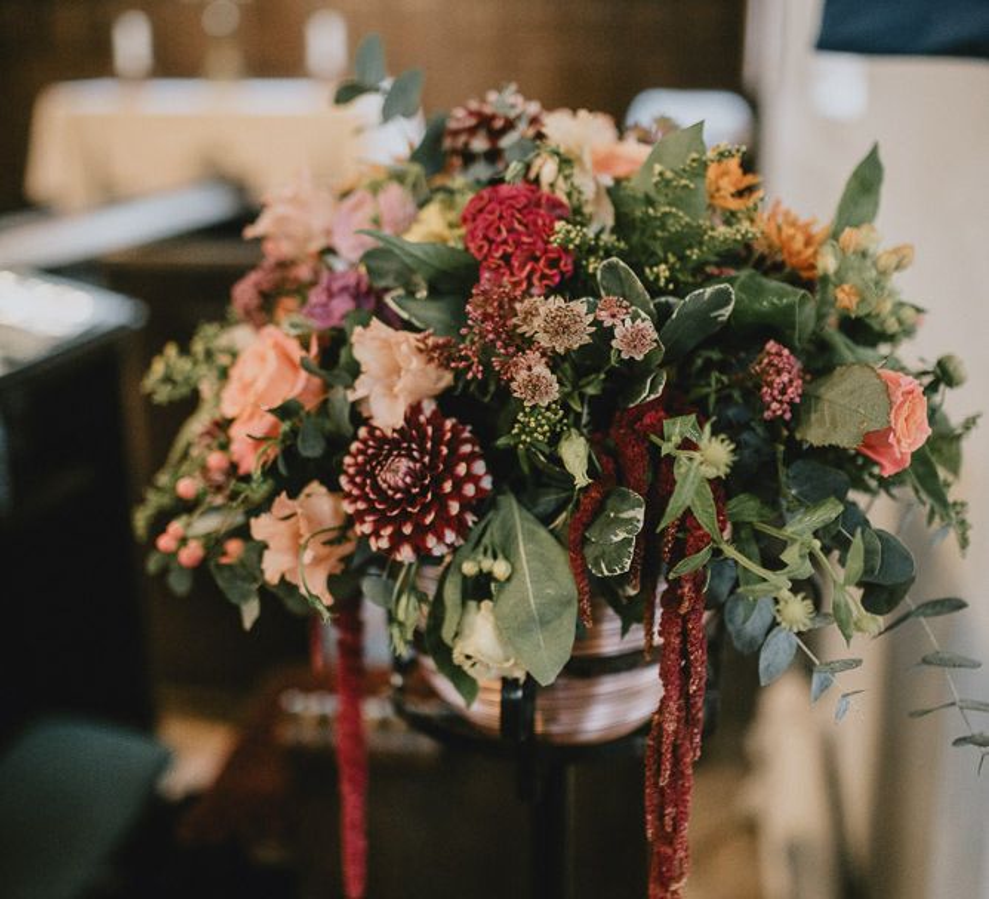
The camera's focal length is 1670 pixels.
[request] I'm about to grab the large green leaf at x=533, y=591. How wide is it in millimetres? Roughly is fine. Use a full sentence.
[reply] The breadth of the large green leaf at x=533, y=591 is about 51 millimeters.
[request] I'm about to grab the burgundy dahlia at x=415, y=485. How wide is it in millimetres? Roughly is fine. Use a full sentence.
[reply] The breadth of the burgundy dahlia at x=415, y=485 is about 93 millimeters.
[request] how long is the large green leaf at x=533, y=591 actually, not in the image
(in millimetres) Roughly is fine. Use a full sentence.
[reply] Tip to tip, the large green leaf at x=533, y=591 measures about 120 millimeters.
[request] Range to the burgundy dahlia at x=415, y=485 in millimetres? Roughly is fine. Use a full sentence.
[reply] The camera is separated from the burgundy dahlia at x=415, y=485 by 1042 millimeters.
